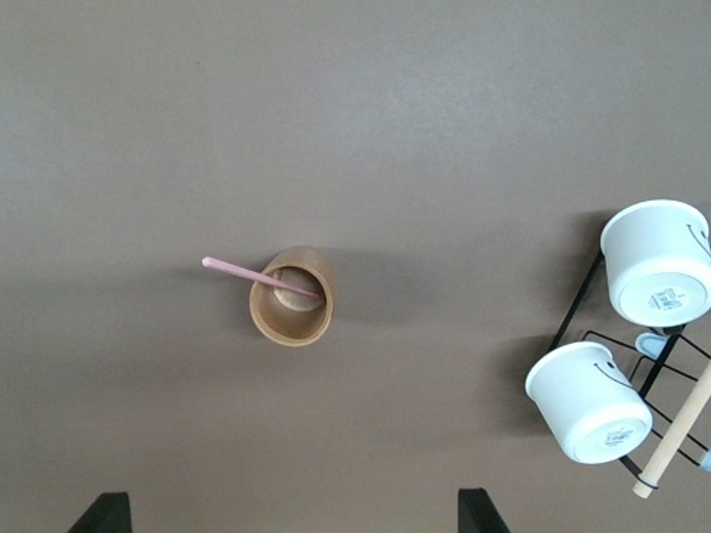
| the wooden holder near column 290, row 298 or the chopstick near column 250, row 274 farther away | the wooden holder |
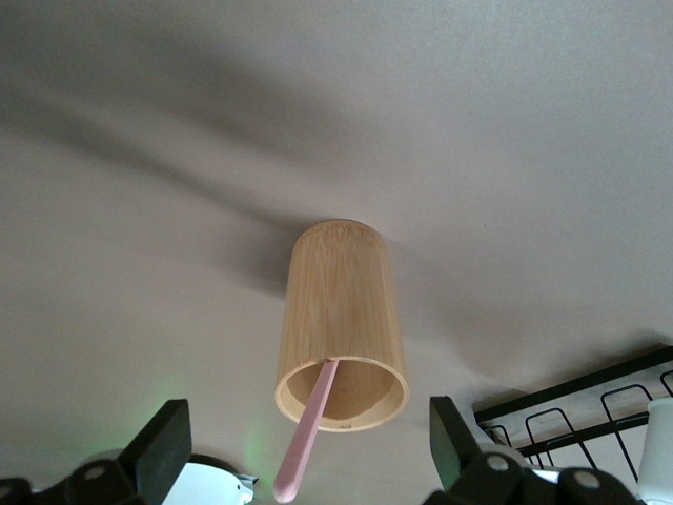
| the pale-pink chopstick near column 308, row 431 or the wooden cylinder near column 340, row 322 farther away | the wooden cylinder |
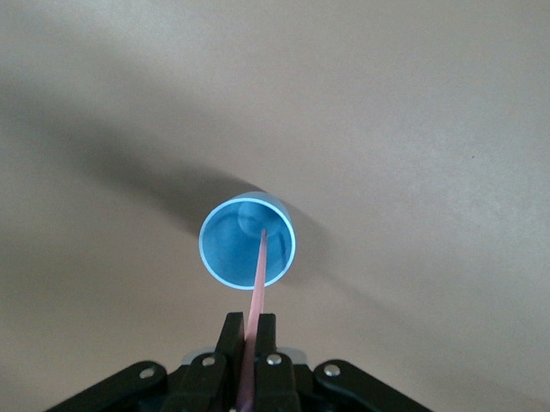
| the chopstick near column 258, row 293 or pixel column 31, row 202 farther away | pixel column 31, row 202 |
